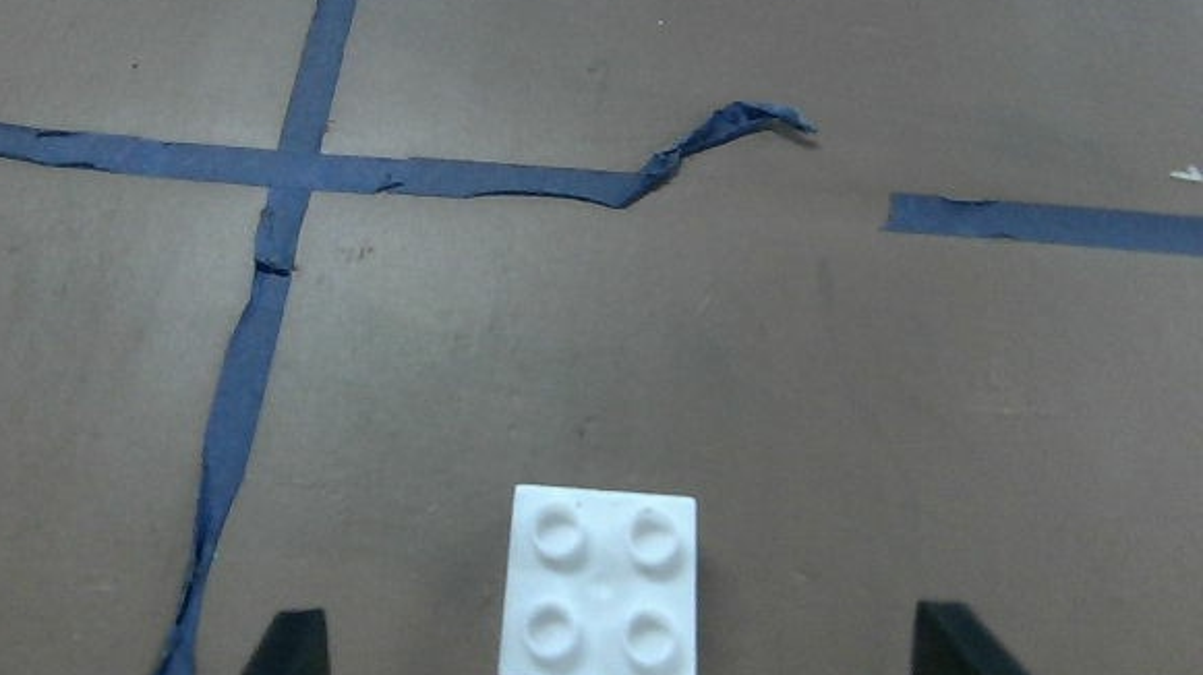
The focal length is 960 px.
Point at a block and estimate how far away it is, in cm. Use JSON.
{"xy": [603, 562], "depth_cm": 16.1}
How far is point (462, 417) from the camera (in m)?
0.196
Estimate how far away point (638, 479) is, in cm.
18.9
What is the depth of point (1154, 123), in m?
0.227
